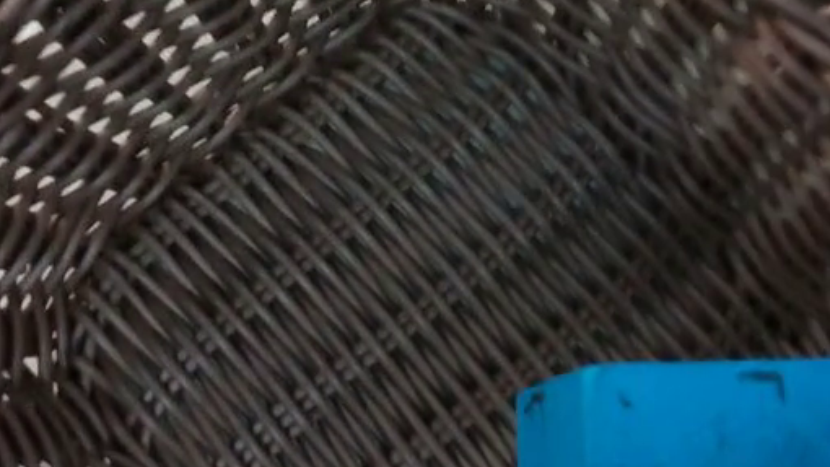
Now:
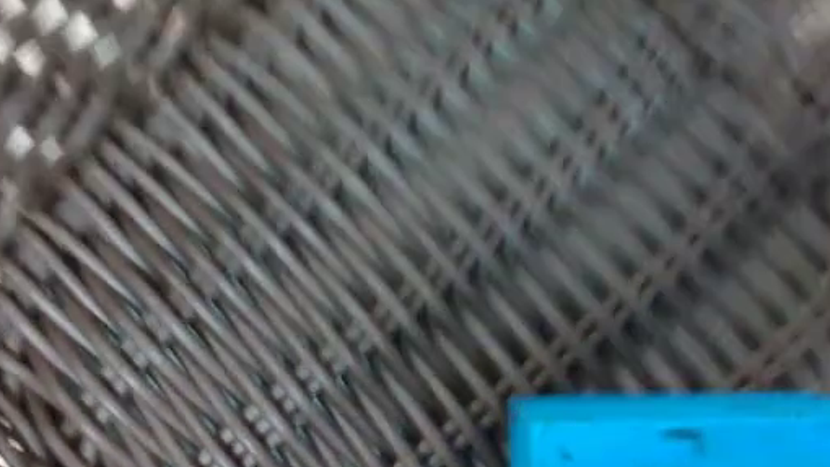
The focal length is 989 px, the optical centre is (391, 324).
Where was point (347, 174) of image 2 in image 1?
[359, 230]
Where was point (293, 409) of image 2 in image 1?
[311, 407]
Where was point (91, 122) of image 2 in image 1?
[163, 186]
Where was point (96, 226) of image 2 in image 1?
[162, 264]
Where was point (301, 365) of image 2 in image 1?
[319, 373]
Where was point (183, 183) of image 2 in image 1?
[231, 233]
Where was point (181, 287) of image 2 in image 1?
[227, 310]
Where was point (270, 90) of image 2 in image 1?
[301, 165]
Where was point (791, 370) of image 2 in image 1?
hidden
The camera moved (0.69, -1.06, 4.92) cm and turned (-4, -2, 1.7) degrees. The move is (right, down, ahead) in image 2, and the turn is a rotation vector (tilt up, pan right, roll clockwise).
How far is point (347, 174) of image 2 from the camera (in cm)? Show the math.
Same point in image 1: (359, 230)
Lens distortion: small
Without the rotation = (359, 230) rotated by (4, 2, -1.7) degrees = (390, 160)
Disparity in x = 390 − 347 = 43 px
Pixels from centre = 390 − 391 = -1 px
Depth = (focal length × move right − pixels from centre × move ahead) ÷ disparity = (989 × 0.69 − (-1) × 4.92) ÷ 43 = (682.41 − (-4.92)) ÷ 43 = 687.33 ÷ 43 = 16.0 cm
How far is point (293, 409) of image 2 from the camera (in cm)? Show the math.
Same point in image 1: (311, 407)
Lens distortion: small
Without the rotation = (311, 407) rotated by (4, 2, -1.7) degrees = (347, 339)
Disparity in y = 339 − 409 = -70 px
Pixels from centre = 339 − 324 = 15 px
Depth = (focal length × move down − pixels from centre × move ahead) ÷ disparity = (989 × (-1.06) − 15 × 4.92) ÷ (-70) = (-1048.34 − 73.8) ÷ (-70) = -1122.14 ÷ (-70) = 16.0 cm
